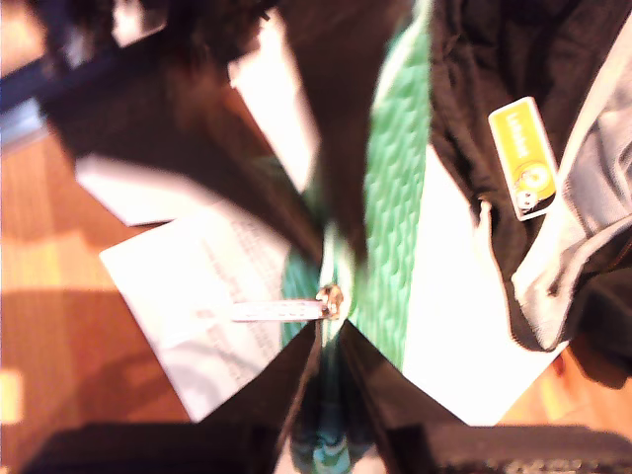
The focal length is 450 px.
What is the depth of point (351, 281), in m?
0.128
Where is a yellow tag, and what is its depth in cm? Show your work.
Location: (524, 158)
Endpoints: (510, 103), (543, 213)
Span in the image = √((543 - 510)² + (213 - 103)²) = 115 px
Real span ≈ 10.0 cm
Depth = focal length × real span / span in the image = 450 × 10.0 / 115 = 39.1 cm
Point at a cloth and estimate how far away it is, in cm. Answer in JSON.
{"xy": [494, 60], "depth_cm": 40.9}
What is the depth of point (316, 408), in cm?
10.8
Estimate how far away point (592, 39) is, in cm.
34.5
